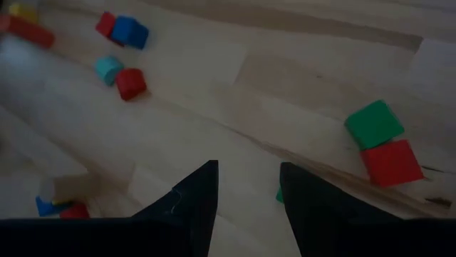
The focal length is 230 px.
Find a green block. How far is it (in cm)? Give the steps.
Location: (372, 124)
Endpoints: (364, 108), (383, 142)
Size in the image = √((383 - 364)² + (142 - 108)²) = 39 px
Actual size ≈ 3.0 cm
Depth = focal length · actual size / size in the image = 230 · 3.0 / 39 = 17.7 cm
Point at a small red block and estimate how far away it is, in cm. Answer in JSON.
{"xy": [76, 213], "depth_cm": 31.7}
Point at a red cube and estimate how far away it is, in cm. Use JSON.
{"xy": [105, 26], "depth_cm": 31.4}
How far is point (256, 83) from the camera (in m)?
0.254
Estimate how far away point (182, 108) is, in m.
0.287
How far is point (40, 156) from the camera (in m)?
0.383
